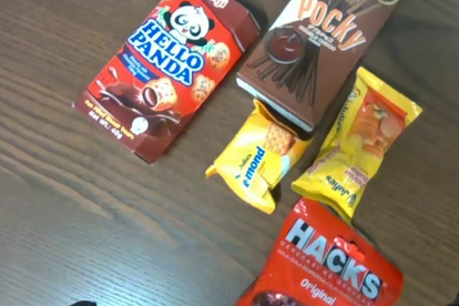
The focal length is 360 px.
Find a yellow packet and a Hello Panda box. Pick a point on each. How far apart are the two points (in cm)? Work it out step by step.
Yellow packet: pixel (378, 112), depth ≈ 28.9 cm
Hello Panda box: pixel (142, 99), depth ≈ 26.6 cm
Gap across the image ≈ 18.2 cm
Depth gap = 28.9 - 26.6 = 2.3 cm
Distance = sqrt(gap across the image^2 + depth gap^2) = sqrt(18.2^2 + 2.3^2) = 18.3 cm
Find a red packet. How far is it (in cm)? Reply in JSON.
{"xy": [326, 287], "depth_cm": 27.9}
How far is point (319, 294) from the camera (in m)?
0.278
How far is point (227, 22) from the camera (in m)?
0.276
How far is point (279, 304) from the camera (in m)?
0.278
